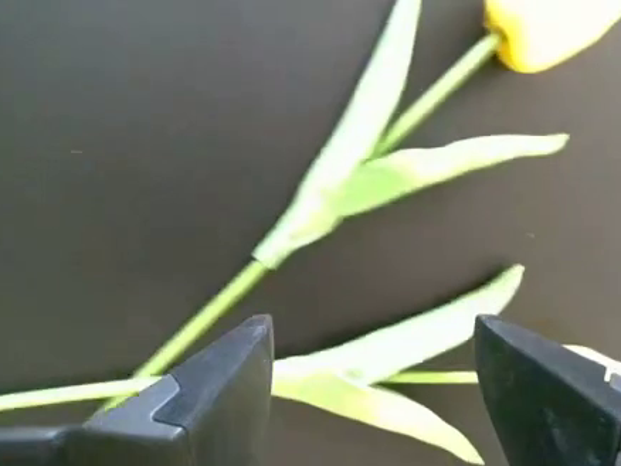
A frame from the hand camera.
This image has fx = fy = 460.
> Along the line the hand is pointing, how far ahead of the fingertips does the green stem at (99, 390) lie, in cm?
Approx. 3.9 cm
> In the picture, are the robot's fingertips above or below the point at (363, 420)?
Above
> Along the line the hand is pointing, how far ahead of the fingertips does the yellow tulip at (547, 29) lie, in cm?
Approx. 6.9 cm
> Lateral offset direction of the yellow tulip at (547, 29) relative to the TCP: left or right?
Right
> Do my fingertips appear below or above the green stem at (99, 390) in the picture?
Above
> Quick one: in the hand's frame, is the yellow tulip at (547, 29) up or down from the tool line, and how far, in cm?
7.2 cm up
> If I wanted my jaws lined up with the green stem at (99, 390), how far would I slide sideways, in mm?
95 mm to the left
